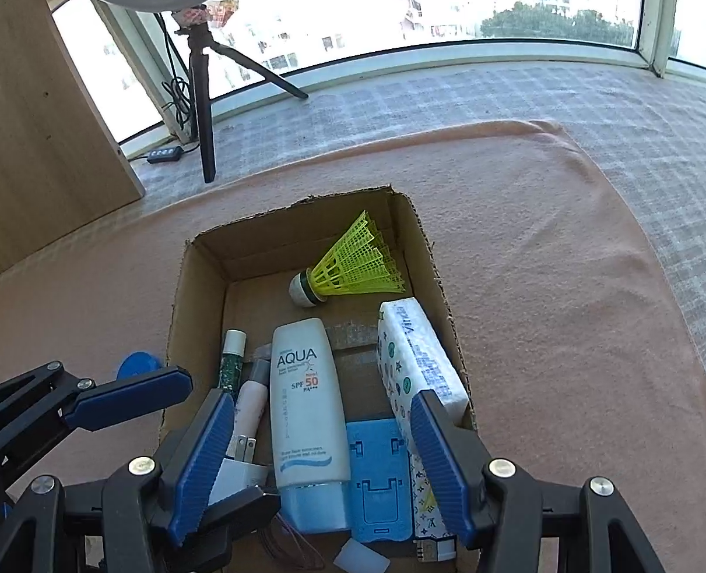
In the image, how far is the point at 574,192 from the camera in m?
0.295

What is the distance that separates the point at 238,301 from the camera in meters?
0.290

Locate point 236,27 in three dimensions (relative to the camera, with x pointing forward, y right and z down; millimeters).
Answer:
(407, -158, -385)

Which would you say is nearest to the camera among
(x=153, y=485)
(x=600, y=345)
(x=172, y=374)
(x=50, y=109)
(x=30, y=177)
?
(x=153, y=485)

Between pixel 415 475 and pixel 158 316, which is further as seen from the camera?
pixel 158 316

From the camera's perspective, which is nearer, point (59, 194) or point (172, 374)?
point (172, 374)

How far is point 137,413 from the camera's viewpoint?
0.416 feet

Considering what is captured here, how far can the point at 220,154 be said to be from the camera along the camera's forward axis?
0.436m

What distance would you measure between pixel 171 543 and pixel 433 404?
3.24 inches

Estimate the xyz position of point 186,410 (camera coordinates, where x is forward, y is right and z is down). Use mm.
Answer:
(207, -107, 80)

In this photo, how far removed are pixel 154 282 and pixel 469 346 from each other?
0.988 feet

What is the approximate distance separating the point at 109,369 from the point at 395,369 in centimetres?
27.6

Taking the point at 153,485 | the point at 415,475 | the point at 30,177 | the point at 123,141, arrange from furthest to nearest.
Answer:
the point at 123,141 > the point at 30,177 > the point at 415,475 > the point at 153,485

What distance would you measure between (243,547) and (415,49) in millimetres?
637

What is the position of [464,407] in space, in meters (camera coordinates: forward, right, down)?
(0.160, 0.054, 0.057)

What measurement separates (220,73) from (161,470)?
0.555 metres

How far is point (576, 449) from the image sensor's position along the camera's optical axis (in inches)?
7.42

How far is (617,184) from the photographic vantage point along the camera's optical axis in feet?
0.969

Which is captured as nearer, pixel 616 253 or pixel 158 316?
pixel 616 253

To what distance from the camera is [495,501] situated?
67mm

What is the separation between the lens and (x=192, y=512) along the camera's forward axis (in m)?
0.067

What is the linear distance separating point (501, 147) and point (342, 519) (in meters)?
0.366

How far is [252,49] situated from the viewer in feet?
1.444
